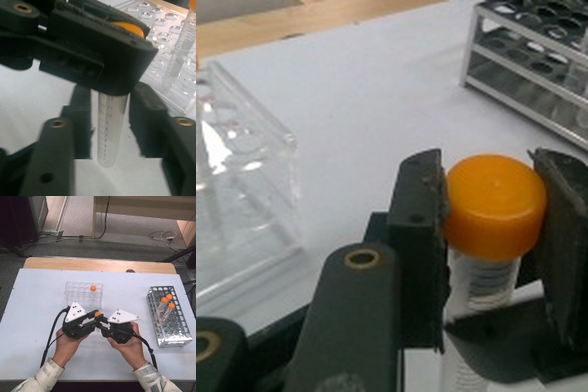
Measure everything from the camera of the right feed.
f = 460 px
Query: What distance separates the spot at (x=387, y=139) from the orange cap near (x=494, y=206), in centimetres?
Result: 23.9 centimetres.
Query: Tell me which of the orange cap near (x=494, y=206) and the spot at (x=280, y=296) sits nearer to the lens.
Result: The orange cap near (x=494, y=206).
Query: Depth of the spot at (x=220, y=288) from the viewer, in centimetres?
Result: 23.0 centimetres.
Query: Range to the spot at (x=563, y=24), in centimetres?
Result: 34.2 centimetres.
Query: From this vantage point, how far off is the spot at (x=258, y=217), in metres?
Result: 0.222 metres.
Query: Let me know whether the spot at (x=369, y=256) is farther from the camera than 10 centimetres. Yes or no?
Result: No.
